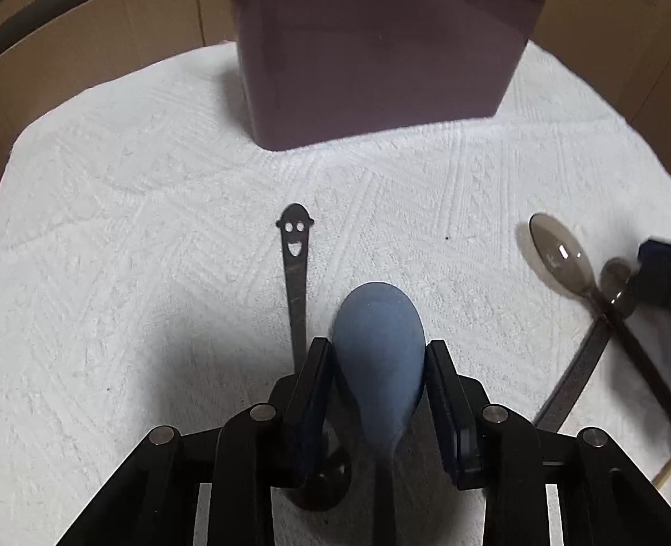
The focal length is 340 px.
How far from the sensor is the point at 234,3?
4.38 inches

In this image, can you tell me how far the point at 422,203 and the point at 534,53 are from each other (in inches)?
12.18

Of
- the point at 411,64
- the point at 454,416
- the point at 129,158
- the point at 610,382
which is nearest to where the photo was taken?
the point at 454,416

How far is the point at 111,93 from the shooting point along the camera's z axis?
22.6cm

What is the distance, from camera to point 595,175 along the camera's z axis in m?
0.192

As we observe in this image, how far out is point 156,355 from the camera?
13.0 centimetres

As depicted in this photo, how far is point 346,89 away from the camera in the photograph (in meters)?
0.162

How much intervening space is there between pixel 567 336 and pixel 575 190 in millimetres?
110

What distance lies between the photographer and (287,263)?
152 mm

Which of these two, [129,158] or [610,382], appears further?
[129,158]

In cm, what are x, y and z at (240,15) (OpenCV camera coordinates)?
(-4.6, -11.2, 11.5)

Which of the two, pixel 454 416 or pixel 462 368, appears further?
pixel 462 368

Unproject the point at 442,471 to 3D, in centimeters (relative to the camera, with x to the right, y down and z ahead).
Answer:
(3.8, 7.7, 11.1)

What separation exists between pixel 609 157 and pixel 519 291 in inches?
7.13

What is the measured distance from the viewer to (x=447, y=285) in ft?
0.489

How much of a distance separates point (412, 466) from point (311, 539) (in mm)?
49

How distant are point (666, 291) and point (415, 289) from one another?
121 millimetres

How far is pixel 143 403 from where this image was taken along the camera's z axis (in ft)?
0.393

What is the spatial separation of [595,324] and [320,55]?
7.64 inches

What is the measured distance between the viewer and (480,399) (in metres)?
0.081

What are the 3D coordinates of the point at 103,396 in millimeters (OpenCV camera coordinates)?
(-105, 55, 119)

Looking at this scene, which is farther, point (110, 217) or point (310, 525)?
point (110, 217)

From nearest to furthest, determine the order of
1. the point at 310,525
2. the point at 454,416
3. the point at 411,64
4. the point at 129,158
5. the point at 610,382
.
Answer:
the point at 454,416, the point at 310,525, the point at 610,382, the point at 411,64, the point at 129,158
